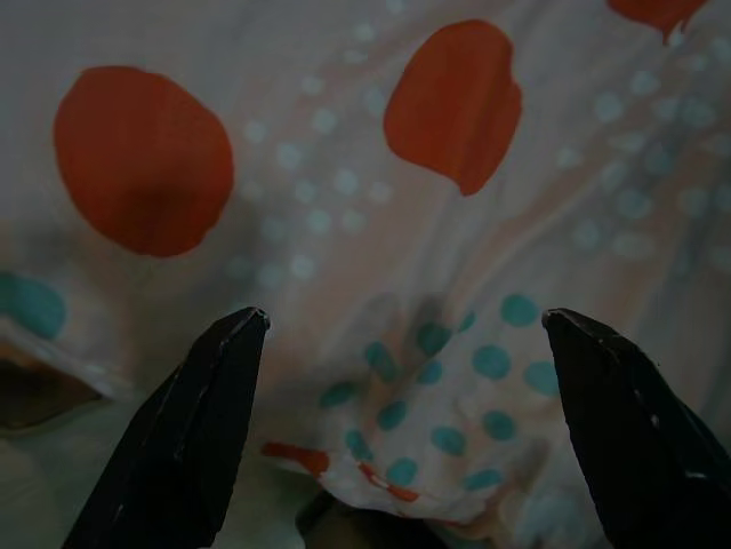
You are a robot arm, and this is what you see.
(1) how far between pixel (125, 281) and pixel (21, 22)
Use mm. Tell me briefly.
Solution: About 82 mm, straight-line.
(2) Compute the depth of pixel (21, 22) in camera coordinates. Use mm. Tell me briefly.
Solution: Depth: 138 mm.
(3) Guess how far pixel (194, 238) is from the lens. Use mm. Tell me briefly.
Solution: Somewhere near 147 mm.
